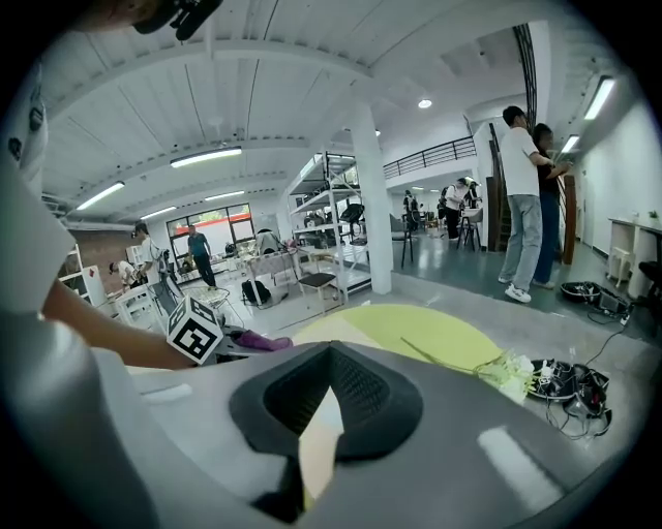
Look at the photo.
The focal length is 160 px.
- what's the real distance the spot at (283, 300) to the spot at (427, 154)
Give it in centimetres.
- approximately 761.2 centimetres
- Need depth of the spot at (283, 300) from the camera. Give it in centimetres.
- approximately 237.3 centimetres
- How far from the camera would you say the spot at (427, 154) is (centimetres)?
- approximately 514.1 centimetres
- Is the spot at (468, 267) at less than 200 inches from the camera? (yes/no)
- yes
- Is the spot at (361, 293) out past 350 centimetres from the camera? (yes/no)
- no
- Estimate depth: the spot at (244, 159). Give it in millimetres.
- approximately 2807 millimetres
